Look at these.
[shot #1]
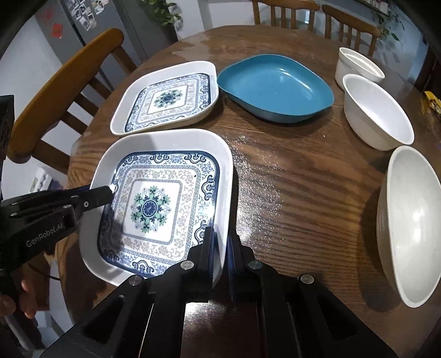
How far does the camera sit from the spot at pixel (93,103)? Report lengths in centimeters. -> 30.8 centimeters
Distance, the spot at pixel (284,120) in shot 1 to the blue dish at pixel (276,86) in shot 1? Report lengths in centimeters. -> 7.9 centimeters
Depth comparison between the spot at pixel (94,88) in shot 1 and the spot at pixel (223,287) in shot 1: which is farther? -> The spot at pixel (94,88) in shot 1
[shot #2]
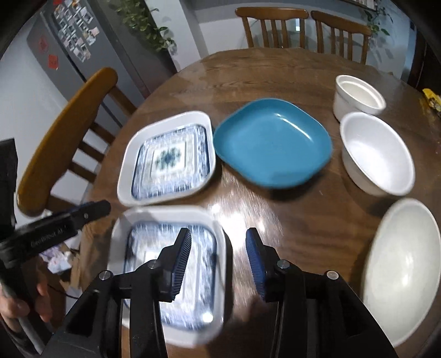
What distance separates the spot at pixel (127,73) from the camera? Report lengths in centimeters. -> 72.8 centimeters
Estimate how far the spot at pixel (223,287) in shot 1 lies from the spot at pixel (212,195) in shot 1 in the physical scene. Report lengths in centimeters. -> 7.6 centimeters
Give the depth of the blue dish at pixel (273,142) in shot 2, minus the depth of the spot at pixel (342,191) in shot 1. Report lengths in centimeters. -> 7.6 centimeters
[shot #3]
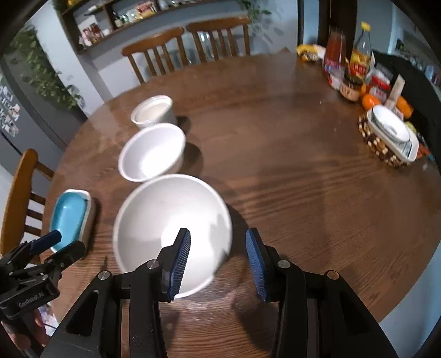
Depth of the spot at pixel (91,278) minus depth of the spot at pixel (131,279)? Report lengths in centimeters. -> 13.5 centimeters
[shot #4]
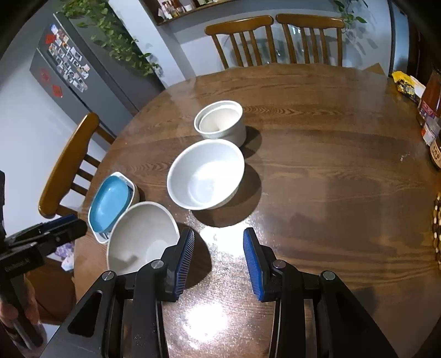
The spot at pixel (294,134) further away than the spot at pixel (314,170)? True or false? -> True
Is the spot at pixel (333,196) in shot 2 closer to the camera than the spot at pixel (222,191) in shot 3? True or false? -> True
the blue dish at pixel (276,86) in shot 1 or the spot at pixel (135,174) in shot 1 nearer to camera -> The spot at pixel (135,174) in shot 1
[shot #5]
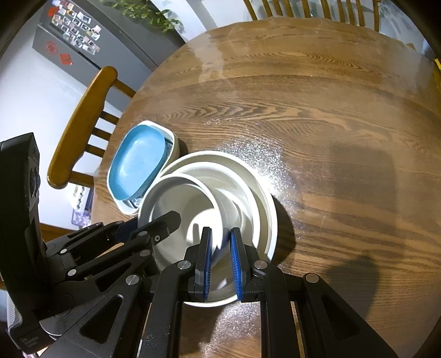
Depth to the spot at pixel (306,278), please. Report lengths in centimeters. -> 6.6 centimeters
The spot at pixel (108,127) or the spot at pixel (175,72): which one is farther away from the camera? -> The spot at pixel (108,127)
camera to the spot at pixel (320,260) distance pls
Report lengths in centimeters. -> 13.6 centimeters
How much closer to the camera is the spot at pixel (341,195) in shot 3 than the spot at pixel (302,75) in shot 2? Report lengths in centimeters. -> 6.6 centimeters
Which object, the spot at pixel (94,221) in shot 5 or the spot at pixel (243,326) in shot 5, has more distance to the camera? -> The spot at pixel (94,221) in shot 5
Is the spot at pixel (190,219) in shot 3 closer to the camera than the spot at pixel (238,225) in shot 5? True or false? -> False
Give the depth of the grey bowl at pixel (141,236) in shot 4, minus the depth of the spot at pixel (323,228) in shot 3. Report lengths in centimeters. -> 5.7 centimeters
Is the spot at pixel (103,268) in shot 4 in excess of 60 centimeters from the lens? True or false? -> False
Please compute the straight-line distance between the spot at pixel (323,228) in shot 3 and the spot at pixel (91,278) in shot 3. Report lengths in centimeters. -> 37.9 centimeters
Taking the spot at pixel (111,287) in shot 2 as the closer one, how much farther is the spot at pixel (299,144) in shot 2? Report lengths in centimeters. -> 13.5 centimeters
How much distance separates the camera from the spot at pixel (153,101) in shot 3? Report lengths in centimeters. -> 30.1 centimeters
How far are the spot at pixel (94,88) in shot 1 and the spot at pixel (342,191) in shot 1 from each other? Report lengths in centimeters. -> 54.9 centimeters
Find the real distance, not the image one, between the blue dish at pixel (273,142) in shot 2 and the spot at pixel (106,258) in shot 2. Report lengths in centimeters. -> 28.2 centimeters
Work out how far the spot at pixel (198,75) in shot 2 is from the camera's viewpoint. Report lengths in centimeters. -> 35.6 centimeters
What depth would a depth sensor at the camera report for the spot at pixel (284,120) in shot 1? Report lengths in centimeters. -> 15.1 centimeters
